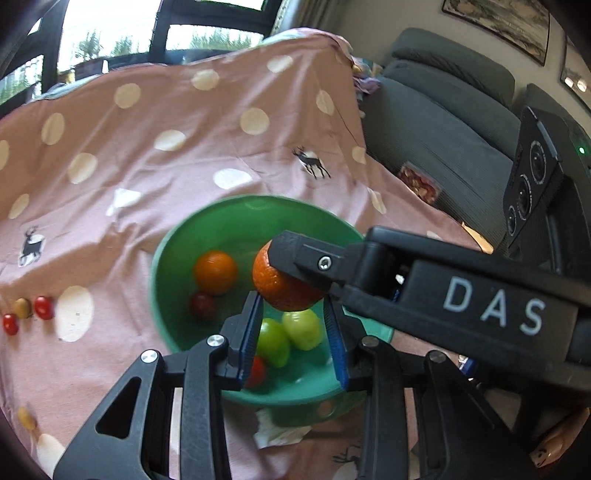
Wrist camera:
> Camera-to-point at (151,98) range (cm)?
35.0
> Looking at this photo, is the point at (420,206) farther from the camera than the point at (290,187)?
Yes
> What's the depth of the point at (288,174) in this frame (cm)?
43.8
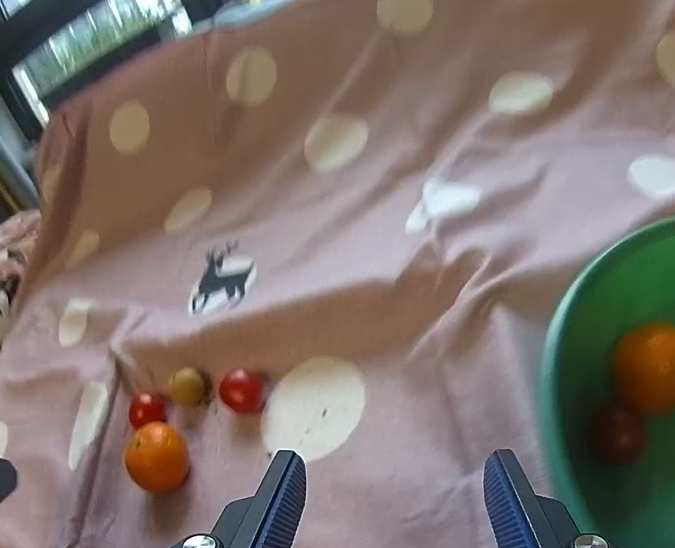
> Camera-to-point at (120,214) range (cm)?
56.7
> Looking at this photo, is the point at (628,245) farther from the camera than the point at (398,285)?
No
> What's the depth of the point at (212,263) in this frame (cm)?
41.0
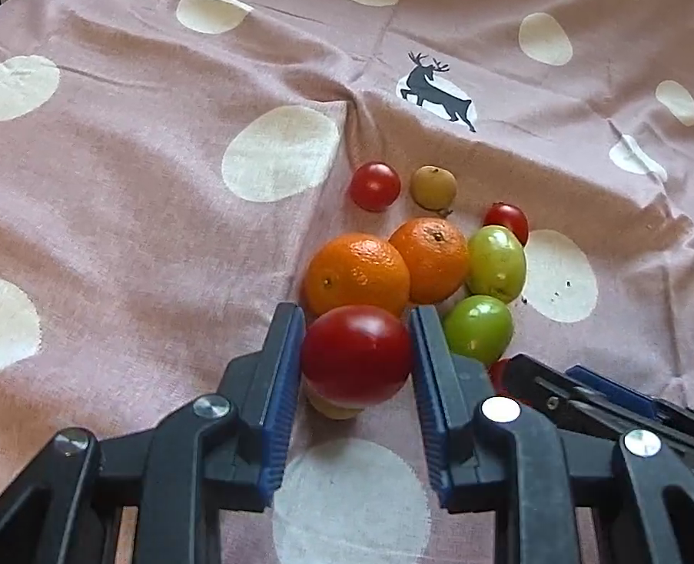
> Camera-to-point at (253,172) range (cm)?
23.4
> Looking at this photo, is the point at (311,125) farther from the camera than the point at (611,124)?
No
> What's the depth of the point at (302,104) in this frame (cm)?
25.3
